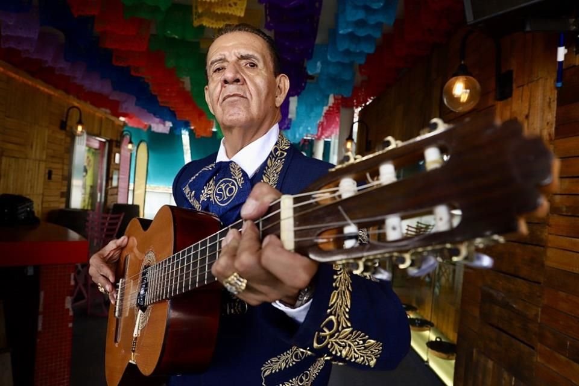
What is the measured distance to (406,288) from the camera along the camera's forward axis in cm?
529

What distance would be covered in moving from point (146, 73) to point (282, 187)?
4.79 metres

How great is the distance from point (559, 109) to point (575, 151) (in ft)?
1.03

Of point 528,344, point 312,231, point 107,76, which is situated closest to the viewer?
point 312,231

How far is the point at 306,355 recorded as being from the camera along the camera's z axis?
1091mm

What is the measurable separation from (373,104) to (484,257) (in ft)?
22.1

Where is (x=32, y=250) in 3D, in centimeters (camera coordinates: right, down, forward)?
(-173, 39, 254)

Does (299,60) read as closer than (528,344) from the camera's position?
No

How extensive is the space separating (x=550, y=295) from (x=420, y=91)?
2952mm

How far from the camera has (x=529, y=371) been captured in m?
2.36

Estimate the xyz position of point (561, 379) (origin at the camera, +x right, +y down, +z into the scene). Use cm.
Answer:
(149, 102, 208)

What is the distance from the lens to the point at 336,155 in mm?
9266

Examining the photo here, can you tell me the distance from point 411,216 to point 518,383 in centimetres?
258

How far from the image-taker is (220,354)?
1.14m

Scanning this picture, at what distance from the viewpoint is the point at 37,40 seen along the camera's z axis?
4.57 metres

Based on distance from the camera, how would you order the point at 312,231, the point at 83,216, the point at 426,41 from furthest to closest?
the point at 83,216 > the point at 426,41 > the point at 312,231

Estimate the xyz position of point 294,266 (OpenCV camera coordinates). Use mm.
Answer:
(9, 132, 682)

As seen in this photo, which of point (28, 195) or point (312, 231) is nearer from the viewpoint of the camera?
point (312, 231)

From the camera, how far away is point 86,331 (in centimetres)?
429

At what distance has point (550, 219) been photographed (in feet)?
7.42

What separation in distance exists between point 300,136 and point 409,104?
5.29 meters

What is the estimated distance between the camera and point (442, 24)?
350 centimetres

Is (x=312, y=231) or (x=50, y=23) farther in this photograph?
(x=50, y=23)
